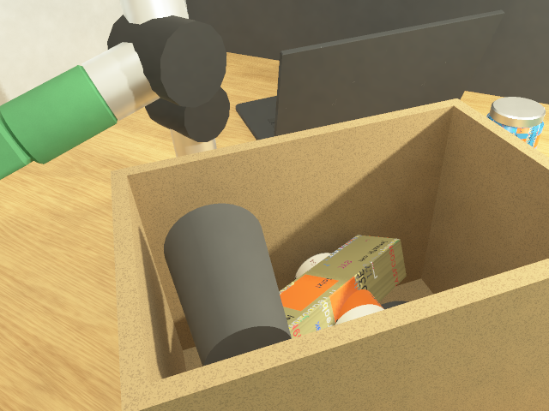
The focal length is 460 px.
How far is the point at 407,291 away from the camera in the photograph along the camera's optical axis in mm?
511

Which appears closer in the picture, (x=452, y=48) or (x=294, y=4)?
(x=452, y=48)

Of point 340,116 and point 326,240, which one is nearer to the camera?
point 326,240

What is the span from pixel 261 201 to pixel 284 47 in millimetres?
791

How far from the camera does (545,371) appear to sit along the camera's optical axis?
1.000ft

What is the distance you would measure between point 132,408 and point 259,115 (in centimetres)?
71.7

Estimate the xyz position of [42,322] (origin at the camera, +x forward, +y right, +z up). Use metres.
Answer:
(0.517, -0.260, -0.131)

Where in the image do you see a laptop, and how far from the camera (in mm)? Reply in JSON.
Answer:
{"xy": [371, 74], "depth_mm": 649}

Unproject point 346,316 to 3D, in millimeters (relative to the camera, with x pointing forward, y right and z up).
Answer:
(343, 54, -84)

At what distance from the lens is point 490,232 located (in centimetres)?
38.5

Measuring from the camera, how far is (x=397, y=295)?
508mm

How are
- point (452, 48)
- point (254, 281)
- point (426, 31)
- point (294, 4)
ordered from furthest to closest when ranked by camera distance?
point (294, 4)
point (452, 48)
point (426, 31)
point (254, 281)

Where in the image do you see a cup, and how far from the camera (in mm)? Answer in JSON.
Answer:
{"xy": [225, 282], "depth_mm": 266}

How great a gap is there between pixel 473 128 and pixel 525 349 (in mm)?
182

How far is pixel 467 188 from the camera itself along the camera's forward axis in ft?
1.315

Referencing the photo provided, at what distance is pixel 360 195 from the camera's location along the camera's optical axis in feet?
1.381

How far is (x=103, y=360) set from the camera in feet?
1.549

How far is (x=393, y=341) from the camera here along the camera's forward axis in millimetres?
223

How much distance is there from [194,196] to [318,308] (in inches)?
5.18
